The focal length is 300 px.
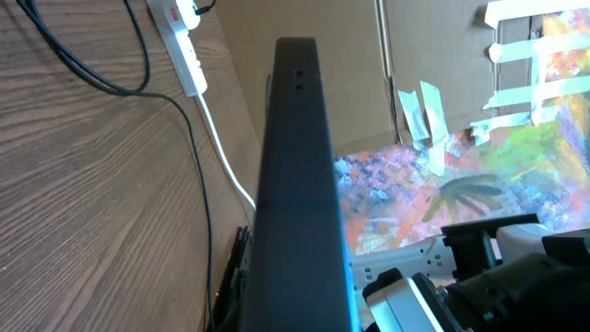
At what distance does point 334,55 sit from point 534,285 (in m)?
0.784

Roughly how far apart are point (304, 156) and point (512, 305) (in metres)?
0.193

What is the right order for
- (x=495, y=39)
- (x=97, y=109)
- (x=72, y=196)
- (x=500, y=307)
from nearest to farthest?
1. (x=500, y=307)
2. (x=72, y=196)
3. (x=97, y=109)
4. (x=495, y=39)

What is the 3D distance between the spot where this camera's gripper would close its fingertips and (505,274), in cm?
17.8

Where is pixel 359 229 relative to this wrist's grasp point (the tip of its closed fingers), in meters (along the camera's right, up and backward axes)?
(0.233, -0.197, -1.006)

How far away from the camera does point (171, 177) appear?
1.366 feet

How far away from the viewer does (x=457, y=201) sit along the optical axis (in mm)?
1046

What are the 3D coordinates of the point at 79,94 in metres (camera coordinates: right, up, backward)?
(-0.210, 0.070, -0.288)

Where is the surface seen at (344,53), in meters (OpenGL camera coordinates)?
(0.139, 0.325, -0.858)

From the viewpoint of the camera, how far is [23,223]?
213mm

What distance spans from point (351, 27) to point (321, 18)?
88 mm

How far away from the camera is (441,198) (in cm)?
104.5

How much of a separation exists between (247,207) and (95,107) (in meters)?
0.433

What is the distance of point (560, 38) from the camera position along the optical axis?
0.830m

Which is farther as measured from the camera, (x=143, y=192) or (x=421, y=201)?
(x=421, y=201)

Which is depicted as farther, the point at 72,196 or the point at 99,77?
the point at 99,77

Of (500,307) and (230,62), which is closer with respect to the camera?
(500,307)

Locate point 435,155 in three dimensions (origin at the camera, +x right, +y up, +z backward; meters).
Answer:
(0.458, 0.036, -0.980)

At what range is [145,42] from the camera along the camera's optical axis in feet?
1.375

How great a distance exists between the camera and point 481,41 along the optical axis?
2.753ft

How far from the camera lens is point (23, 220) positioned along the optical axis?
21.4 cm

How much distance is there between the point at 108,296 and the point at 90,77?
21.9 centimetres

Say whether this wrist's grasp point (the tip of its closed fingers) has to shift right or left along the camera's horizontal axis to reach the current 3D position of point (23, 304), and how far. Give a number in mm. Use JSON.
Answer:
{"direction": "left", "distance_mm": 185}

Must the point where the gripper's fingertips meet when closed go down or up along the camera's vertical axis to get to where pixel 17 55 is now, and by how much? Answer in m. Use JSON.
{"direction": "up", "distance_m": 0.122}

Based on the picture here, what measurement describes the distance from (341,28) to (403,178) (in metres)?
0.522

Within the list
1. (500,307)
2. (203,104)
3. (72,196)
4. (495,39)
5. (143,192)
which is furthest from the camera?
(495,39)

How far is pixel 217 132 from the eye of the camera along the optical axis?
24.48 inches
